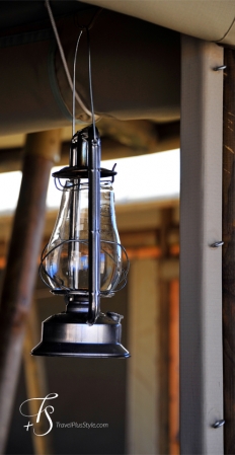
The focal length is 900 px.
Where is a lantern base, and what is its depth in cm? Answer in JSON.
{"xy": [81, 336], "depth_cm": 113.7}
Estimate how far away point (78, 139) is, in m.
1.216
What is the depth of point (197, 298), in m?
1.211
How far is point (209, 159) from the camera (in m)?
1.239
